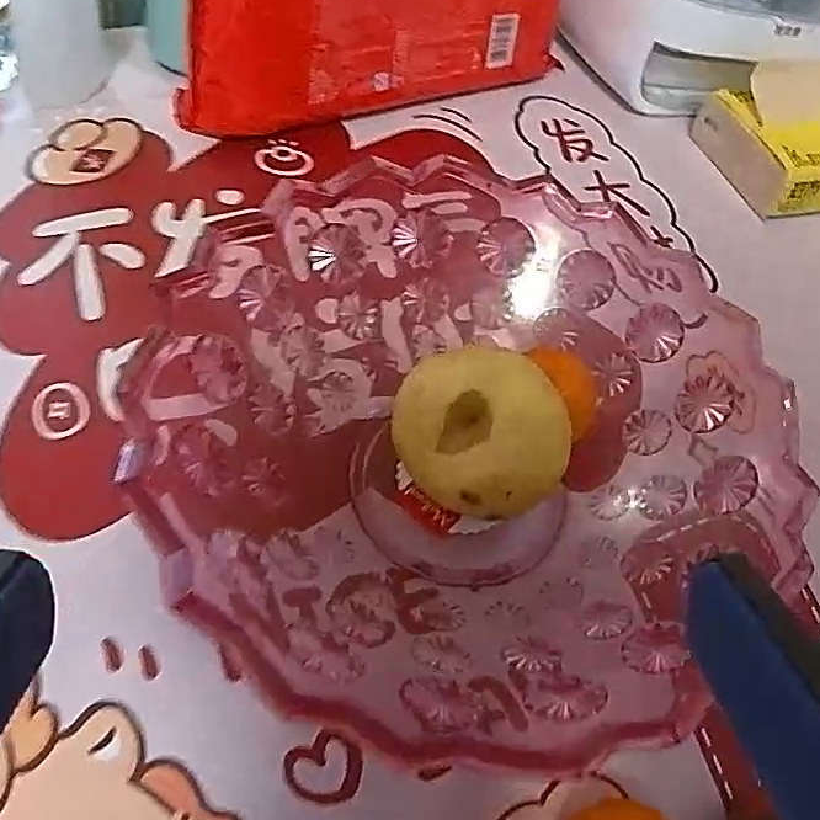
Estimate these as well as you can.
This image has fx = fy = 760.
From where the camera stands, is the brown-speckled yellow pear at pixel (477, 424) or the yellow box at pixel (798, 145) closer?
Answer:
brown-speckled yellow pear
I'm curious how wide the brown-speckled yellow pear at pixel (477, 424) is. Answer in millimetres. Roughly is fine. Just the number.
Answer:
70
